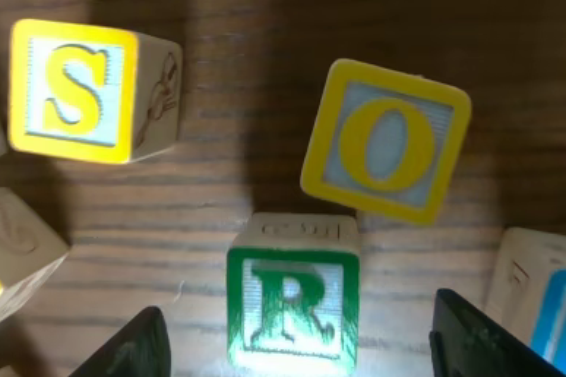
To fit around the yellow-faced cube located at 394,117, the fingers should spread 0.030 m.
